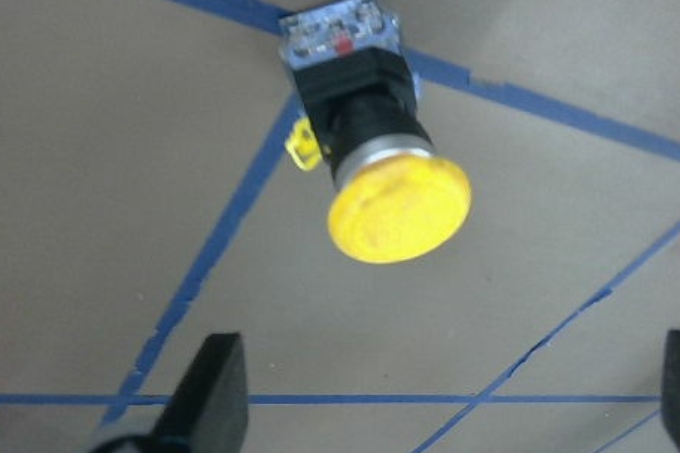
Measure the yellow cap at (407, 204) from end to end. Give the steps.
True span ≈ 3.7 cm
Endpoints: (329, 231), (468, 185)
Apparent span = √((468 − 329)² + (231 − 185)²) = 146 px
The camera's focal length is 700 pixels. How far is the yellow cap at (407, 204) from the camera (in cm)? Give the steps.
Distance = focal length × true span / apparent span = 700 × 3.7 / 146 = 17.7 cm
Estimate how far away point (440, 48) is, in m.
0.240
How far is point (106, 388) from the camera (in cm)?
34.9
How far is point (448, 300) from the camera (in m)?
0.378
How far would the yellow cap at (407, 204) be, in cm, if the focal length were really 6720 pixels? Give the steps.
Distance = focal length × true span / apparent span = 6720 × 3.7 / 146 = 170.3 cm
